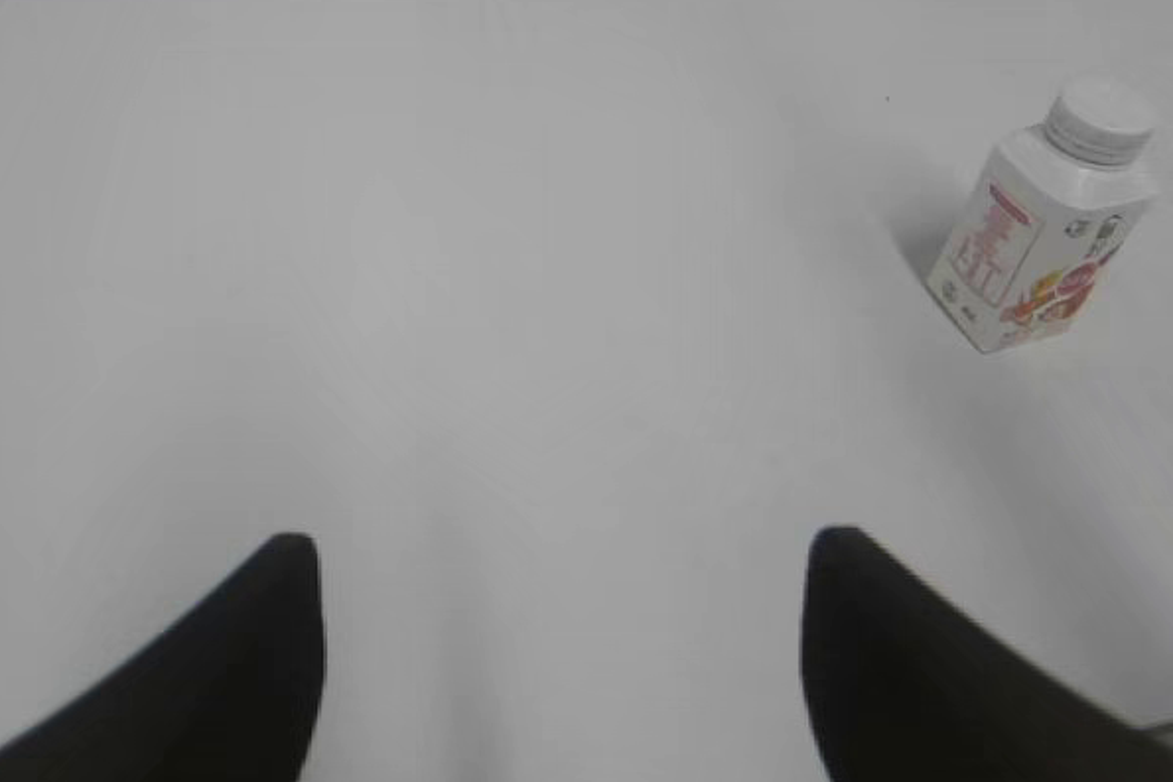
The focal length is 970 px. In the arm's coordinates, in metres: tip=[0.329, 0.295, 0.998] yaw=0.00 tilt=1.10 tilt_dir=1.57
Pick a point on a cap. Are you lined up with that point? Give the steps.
Cap: pixel (1099, 113)
Where the gripper would land, going straight down: below the picture
Error right in the picture ≈ 0.229 m
Error up in the picture ≈ 0.287 m
Picture right, in the arm's axes = (cos(yaw), sin(yaw)) = (cos(0.00), sin(0.00)) = (1.000, 0.000)
Picture up, in the arm's axes = (-sin(yaw), cos(yaw)) = (0.000, 1.000)
Move = error right * picture right + error up * picture up = 0.229 * (1.000, 0.000) + 0.287 * (0.000, 1.000) = (0.229, 0.287) m
Goal = tip + move = (0.329, 0.295) + (0.229, 0.287) = (0.558, 0.582) m
Distance to move = sqrt(0.229^2 + 0.287^2) = 0.367 m
Lined up (within 0.02 m)? 0.367 >= 0.02, so no
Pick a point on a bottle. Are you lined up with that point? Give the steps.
Bottle: pixel (1035, 243)
Where the gripper would land, going straight down: below the picture
Error right in the picture ≈ 0.214 m
Error up in the picture ≈ 0.261 m
Picture right, in the arm's axes = (cos(yaw), sin(yaw)) = (cos(0.00), sin(0.00)) = (1.000, 0.000)
Picture up, in the arm's axes = (-sin(yaw), cos(yaw)) = (0.000, 1.000)
Move = error right * picture right + error up * picture up = 0.214 * (1.000, 0.000) + 0.261 * (0.000, 1.000) = (0.214, 0.261) m
Goal = tip + move = (0.329, 0.295) + (0.214, 0.261) = (0.543, 0.556) m
Distance to move = sqrt(0.214^2 + 0.261^2) = 0.338 m
Lined up (within 0.02 m)? 0.338 >= 0.02, so no
